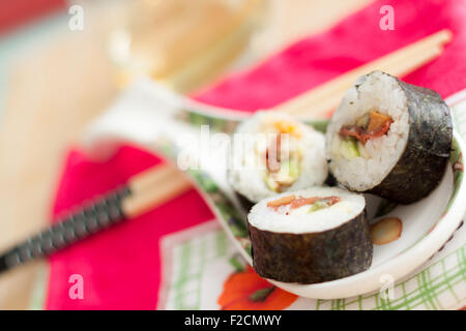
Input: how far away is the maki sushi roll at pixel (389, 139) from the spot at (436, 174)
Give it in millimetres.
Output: 21 mm
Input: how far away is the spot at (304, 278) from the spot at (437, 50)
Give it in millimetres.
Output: 122 mm
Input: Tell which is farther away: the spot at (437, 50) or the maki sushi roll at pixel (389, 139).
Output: the spot at (437, 50)
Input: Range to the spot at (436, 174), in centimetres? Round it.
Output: 26 cm
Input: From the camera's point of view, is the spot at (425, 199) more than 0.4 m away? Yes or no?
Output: no
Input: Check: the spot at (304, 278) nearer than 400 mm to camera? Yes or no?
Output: yes
